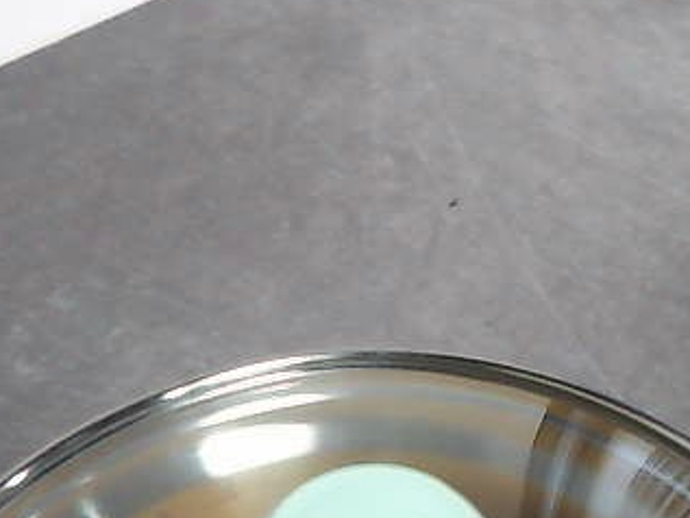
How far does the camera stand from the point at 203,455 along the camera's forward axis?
0.561 ft

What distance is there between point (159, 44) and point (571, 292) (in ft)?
1.036

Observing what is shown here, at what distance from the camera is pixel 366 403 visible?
0.589 ft

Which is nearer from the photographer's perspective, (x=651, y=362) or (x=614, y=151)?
(x=651, y=362)

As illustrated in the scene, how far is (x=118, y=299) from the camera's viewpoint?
0.436m

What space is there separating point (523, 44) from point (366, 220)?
0.667 feet

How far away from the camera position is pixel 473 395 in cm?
17.9

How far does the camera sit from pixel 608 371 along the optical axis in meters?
0.398

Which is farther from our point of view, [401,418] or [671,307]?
[671,307]

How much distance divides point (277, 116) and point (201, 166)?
6.2cm

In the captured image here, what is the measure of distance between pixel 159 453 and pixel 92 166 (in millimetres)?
370

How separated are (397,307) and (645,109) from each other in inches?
8.65

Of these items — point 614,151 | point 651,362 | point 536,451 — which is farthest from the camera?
point 614,151

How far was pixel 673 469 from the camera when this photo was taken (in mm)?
163

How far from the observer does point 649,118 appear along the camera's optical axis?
1.807 feet

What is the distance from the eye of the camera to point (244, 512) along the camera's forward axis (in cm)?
16.5

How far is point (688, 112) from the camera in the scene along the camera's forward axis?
55.7 centimetres

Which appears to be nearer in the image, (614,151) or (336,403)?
(336,403)

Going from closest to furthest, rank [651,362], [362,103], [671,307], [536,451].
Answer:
[536,451]
[651,362]
[671,307]
[362,103]

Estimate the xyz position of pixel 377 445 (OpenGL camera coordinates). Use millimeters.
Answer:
(6, -33, -174)

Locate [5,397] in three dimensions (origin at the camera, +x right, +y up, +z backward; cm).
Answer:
(-13.3, -5.5, -39.0)

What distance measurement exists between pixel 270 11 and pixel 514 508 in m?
0.534

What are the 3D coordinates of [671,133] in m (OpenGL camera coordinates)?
(0.176, 0.067, -0.538)
